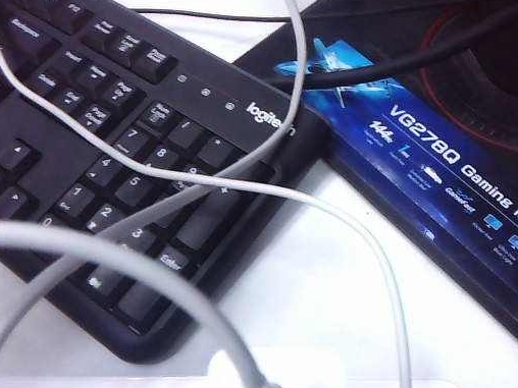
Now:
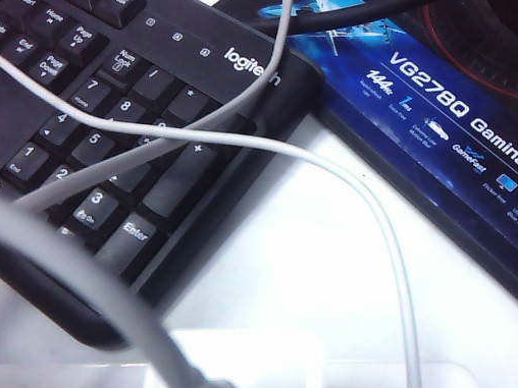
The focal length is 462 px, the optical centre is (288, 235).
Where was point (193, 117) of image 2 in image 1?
[220, 163]
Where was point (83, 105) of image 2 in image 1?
[125, 151]
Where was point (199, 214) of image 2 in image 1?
[224, 247]
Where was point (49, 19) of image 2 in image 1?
[93, 75]
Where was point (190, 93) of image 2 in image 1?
[217, 142]
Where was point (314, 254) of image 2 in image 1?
[324, 282]
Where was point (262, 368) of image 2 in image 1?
[294, 376]
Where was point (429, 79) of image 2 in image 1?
[425, 130]
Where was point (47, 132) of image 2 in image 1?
[93, 175]
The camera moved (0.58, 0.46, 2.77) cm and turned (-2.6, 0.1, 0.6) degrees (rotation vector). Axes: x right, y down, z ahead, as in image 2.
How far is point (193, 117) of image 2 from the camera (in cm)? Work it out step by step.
Match in image 1: (220, 163)
Lens distortion: small
Without the rotation = (220, 163) rotated by (2.6, -0.1, -0.6) degrees = (218, 142)
Parallax in x = 218 - 193 = 25 px
Pixels from centre = 218 - 288 = -70 px
Depth = (focal length × move right - pixels from centre × move ahead) / parallax = (462 × 0.58 - (-70) × 2.77) / 25 = (267.96 - (-193.9)) / 25 = 461.86 / 25 = 18.5 cm
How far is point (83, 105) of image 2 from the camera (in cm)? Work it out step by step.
Match in image 1: (125, 151)
Lens distortion: small
Without the rotation = (125, 151) rotated by (2.6, -0.1, -0.6) degrees = (122, 131)
Parallax in x = 122 - 83 = 39 px
Pixels from centre = 122 - 288 = -166 px
Depth = (focal length × move right - pixels from centre × move ahead) / parallax = (462 × 0.58 - (-166) × 2.77) / 39 = (267.96 - (-459.82)) / 39 = 727.78 / 39 = 18.7 cm
